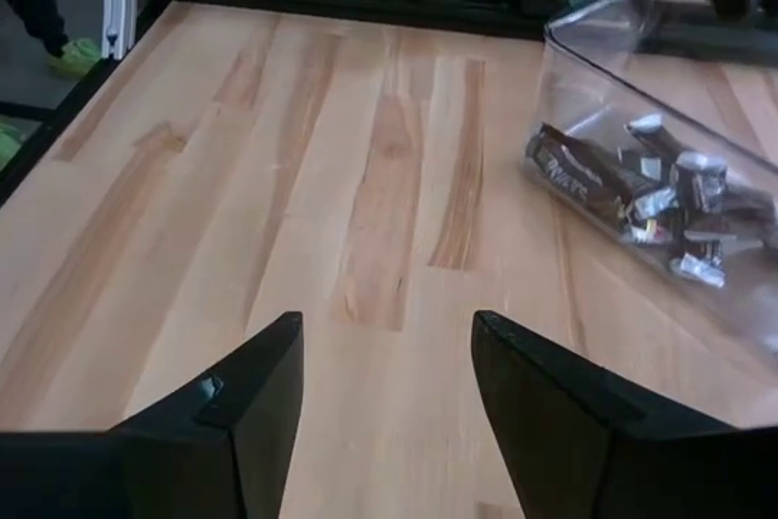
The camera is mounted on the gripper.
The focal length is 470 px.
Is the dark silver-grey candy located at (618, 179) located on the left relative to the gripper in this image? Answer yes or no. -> no
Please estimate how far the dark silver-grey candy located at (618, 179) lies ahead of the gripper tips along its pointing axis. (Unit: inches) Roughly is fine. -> 8
